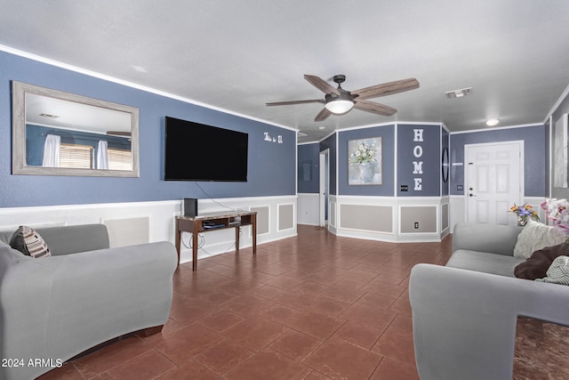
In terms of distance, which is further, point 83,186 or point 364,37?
point 83,186

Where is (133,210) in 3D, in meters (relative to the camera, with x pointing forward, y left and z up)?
(3.49, 1.91, -0.26)

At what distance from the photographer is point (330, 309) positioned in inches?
98.4

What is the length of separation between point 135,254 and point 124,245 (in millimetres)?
1880

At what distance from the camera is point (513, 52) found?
2586 millimetres

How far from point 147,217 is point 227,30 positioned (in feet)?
8.29

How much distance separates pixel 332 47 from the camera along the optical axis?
8.21 feet

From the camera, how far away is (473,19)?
208 centimetres

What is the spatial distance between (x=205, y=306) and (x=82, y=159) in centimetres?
210

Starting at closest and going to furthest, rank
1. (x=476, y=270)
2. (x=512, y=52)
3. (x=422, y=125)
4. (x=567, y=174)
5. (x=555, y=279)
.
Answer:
(x=555, y=279)
(x=476, y=270)
(x=512, y=52)
(x=567, y=174)
(x=422, y=125)

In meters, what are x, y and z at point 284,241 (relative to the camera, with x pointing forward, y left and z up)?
(5.57, 0.01, -1.04)

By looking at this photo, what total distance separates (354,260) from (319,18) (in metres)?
3.25

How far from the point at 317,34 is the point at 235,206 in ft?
10.5

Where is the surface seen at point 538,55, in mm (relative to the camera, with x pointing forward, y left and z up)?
(2654, -2445, 1293)

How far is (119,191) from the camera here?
336 centimetres

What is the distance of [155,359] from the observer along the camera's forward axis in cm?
177

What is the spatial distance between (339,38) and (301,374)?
8.27ft

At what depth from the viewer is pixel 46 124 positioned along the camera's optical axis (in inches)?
110

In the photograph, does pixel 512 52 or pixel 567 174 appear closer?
pixel 512 52

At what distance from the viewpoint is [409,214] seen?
18.3ft

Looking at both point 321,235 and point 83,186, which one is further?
point 321,235

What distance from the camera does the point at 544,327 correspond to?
1.13 meters

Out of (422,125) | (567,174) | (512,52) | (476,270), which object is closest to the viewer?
(476,270)
